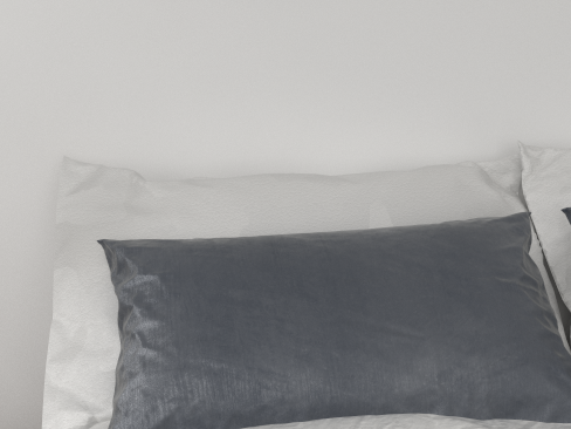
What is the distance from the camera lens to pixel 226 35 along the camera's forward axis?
7.39ft

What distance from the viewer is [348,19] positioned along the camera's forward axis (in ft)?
7.46

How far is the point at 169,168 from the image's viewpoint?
227cm

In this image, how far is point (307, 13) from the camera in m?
2.26

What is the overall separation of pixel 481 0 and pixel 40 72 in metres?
0.98

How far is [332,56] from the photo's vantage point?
2281 millimetres

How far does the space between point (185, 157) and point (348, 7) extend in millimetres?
482

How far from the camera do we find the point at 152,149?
2.26 meters

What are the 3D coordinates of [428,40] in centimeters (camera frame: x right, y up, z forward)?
(31, 38, 230)

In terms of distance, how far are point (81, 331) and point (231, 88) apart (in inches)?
26.1

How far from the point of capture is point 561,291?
207cm

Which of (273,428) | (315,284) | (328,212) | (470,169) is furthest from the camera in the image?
(470,169)

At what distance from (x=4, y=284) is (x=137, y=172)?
413mm

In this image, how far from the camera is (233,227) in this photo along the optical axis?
1976mm

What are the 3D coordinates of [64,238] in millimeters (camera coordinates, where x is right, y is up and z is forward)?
(-437, -48, 2033)

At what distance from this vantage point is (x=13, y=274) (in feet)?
7.42

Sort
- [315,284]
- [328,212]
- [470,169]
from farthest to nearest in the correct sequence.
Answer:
[470,169], [328,212], [315,284]

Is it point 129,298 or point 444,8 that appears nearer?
point 129,298

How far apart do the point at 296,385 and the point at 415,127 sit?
2.81 feet

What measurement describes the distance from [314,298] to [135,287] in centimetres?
32

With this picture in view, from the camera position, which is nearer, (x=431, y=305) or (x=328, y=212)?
(x=431, y=305)

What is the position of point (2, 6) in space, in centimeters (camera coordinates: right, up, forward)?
(-61, 45, 220)

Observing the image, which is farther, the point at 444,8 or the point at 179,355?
the point at 444,8
